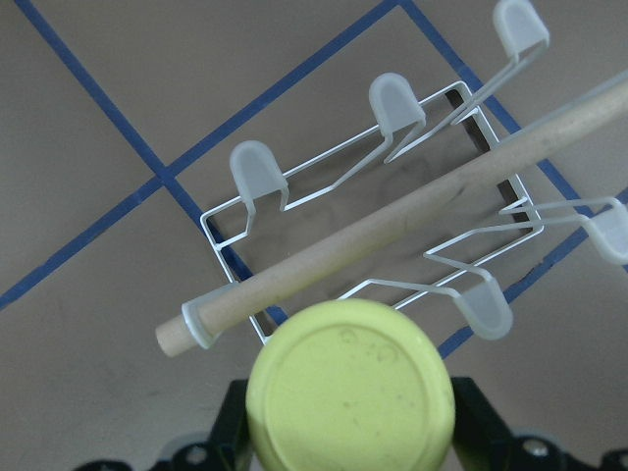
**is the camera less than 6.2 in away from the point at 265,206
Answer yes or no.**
no

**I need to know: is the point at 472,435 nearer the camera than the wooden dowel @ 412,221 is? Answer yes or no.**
yes

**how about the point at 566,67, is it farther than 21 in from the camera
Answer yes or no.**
no

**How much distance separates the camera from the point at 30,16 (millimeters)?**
about 345 mm

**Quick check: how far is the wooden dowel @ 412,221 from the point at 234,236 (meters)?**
about 0.193 m

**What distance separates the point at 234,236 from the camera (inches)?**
about 13.5 in

